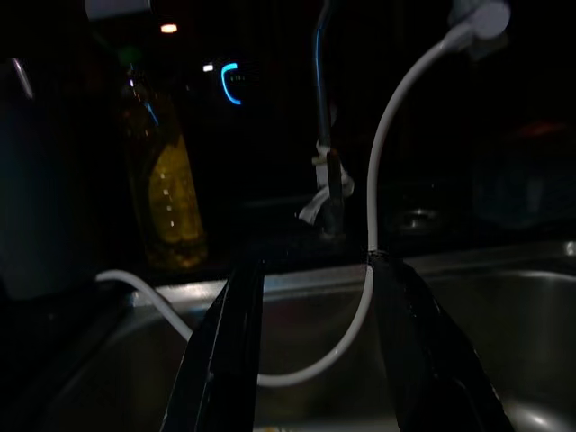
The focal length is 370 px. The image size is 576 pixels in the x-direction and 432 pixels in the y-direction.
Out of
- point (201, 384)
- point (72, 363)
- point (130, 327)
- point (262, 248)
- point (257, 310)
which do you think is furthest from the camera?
point (262, 248)

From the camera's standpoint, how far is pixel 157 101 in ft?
1.340

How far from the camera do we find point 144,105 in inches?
16.06

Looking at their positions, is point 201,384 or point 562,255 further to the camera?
point 562,255

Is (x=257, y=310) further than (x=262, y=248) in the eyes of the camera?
No

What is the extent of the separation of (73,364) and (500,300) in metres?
0.427

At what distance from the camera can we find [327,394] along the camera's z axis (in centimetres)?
42.7

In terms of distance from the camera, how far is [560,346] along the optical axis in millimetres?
365

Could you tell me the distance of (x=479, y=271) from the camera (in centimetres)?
39.7

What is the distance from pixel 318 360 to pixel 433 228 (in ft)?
0.687

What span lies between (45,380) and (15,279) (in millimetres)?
161

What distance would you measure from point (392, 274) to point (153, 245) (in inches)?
16.70

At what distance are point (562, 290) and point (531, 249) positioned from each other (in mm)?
57

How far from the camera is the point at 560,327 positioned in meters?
0.362

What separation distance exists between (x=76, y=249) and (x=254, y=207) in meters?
0.222

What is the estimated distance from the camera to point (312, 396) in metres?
0.428

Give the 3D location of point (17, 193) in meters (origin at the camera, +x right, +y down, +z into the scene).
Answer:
(-0.284, -0.018, 0.375)

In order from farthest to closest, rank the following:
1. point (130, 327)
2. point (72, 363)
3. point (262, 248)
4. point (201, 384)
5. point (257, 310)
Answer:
point (262, 248), point (130, 327), point (72, 363), point (257, 310), point (201, 384)

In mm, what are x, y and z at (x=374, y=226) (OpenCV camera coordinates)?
(92, 16, 400)

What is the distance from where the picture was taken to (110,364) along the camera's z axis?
35.3cm

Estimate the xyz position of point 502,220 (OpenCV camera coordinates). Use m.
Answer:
(0.253, 0.011, 0.434)

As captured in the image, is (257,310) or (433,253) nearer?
(257,310)

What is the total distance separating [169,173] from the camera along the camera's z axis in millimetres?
437
